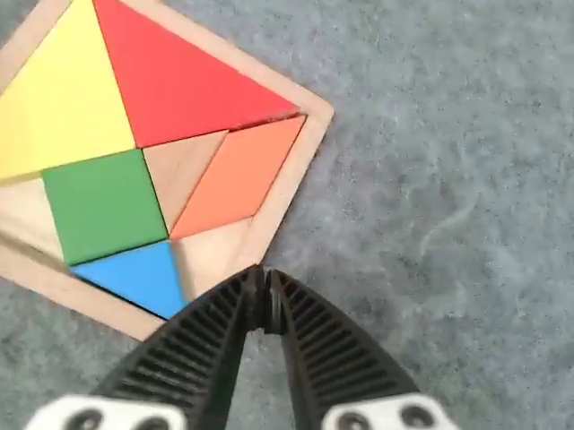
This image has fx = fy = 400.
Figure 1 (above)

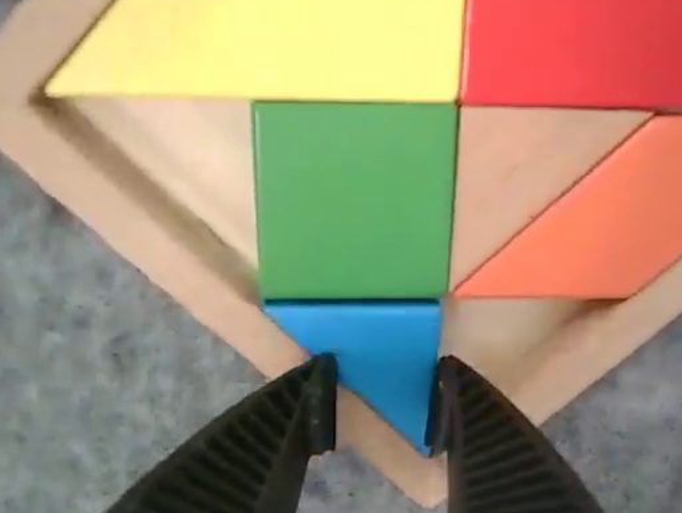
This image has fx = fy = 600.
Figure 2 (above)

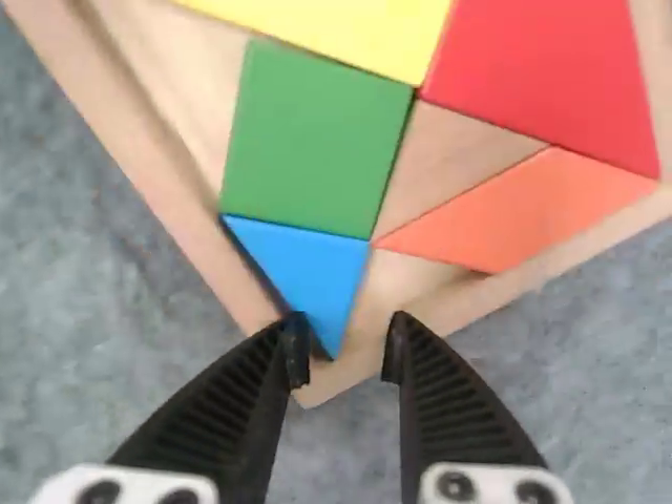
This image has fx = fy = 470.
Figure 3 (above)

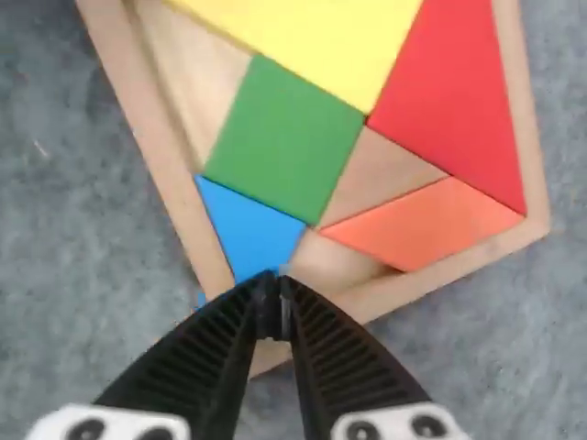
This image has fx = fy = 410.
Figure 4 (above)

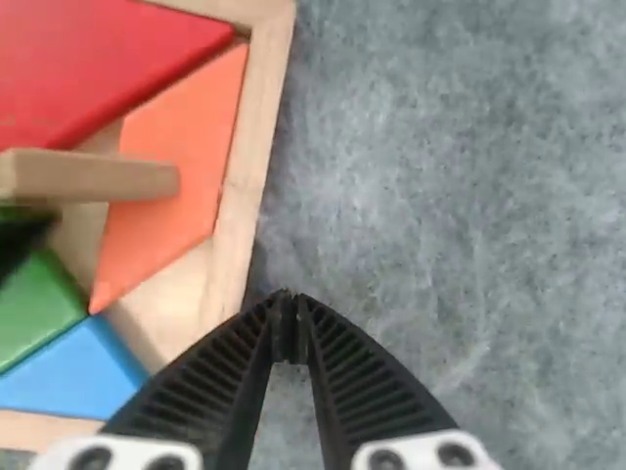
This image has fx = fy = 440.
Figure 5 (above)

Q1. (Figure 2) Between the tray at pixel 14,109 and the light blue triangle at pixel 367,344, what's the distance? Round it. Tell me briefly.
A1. Somewhere around 7 cm.

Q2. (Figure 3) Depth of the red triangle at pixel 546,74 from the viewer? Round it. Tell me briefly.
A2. The red triangle at pixel 546,74 sits about 11 cm away.

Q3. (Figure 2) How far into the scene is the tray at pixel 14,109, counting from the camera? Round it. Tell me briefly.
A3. Close to 10 cm.

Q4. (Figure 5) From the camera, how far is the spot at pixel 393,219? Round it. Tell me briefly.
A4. Around 13 cm.

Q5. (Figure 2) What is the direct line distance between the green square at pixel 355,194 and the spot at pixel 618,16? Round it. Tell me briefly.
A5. It comes to 5 cm.

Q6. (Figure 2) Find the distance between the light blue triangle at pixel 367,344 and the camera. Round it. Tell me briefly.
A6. Approximately 12 cm.

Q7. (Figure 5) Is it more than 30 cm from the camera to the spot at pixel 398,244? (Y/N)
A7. N

